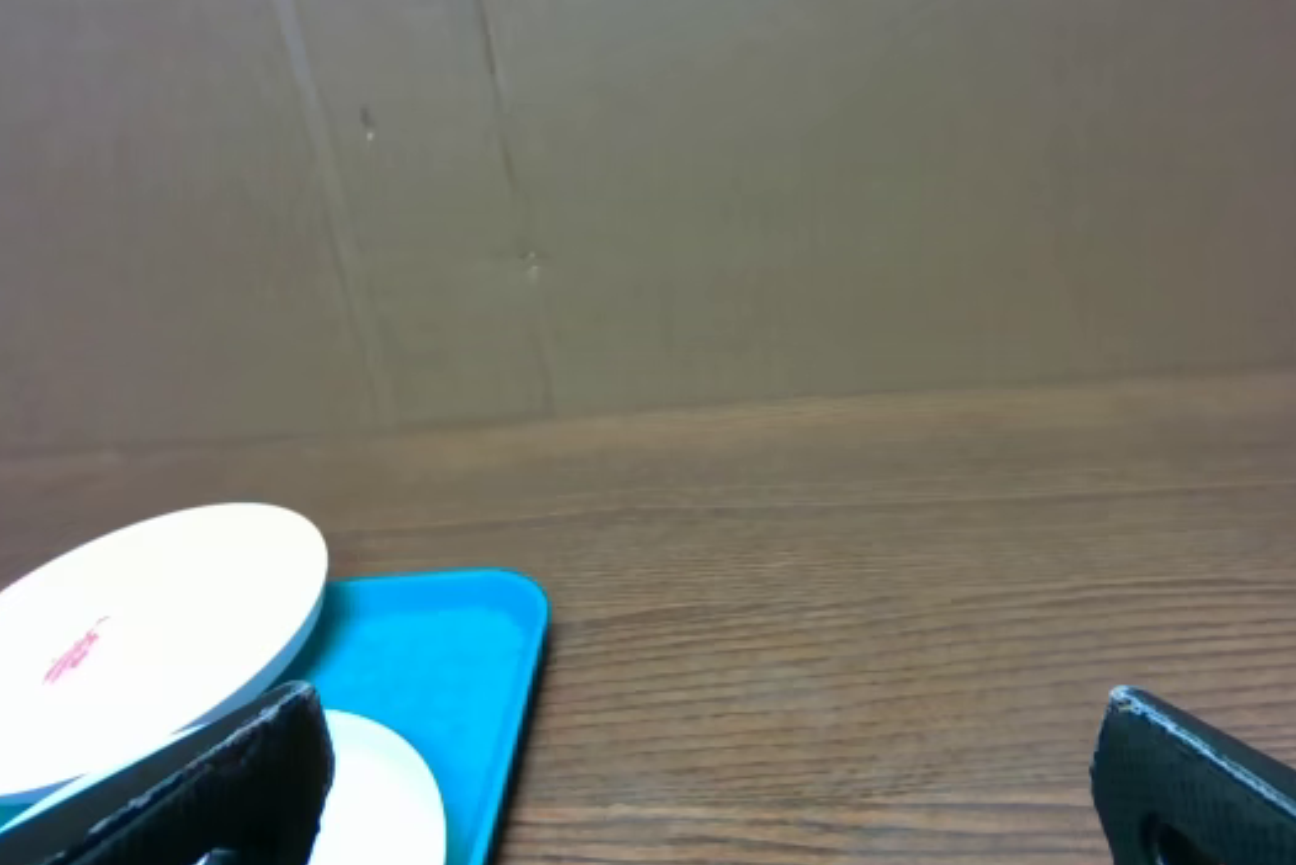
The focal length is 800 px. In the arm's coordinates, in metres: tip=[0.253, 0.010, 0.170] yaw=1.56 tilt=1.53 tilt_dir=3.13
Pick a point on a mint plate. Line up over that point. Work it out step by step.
Mint plate: pixel (383, 797)
Going straight down, the gripper lands: below the picture
Offset right in the picture ≈ -0.142 m
Offset up in the picture ≈ 0.139 m
Picture right, in the arm's axes = (cos(yaw), sin(yaw)) = (cos(1.56), sin(1.56)) = (0.011, 1.000)
Picture up, in the arm's axes = (-sin(yaw), cos(yaw)) = (-1.000, 0.011)
Move = offset right · picture right + offset up · picture up = -0.142 · (0.011, 1.000) + 0.139 · (-1.000, 0.011) = (-0.141, -0.140) m
Goal = tip + move = (0.253, 0.010) + (-0.141, -0.140) = (0.112, -0.130) m
Length of the move = √((-0.141)² + (-0.140)²) = 0.199 m
Lined up before moving (within 0.02 m)? 0.199 ≥ 0.02, so no
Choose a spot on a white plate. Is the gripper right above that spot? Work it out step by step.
White plate: pixel (126, 641)
Going straight down, the gripper lands: below the picture
Offset right in the picture ≈ -0.316 m
Offset up in the picture ≈ 0.244 m
Picture right, in the arm's axes = (cos(yaw), sin(yaw)) = (cos(1.56), sin(1.56)) = (0.011, 1.000)
Picture up, in the arm's axes = (-sin(yaw), cos(yaw)) = (-1.000, 0.011)
Move = offset right · picture right + offset up · picture up = -0.316 · (0.011, 1.000) + 0.244 · (-1.000, 0.011) = (-0.247, -0.313) m
Goal = tip + move = (0.253, 0.010) + (-0.247, -0.313) = (0.006, -0.303) m
Length of the move = √((-0.247)² + (-0.313)²) = 0.399 m
Lined up (within 0.02 m)? 0.399 ≥ 0.02, so no
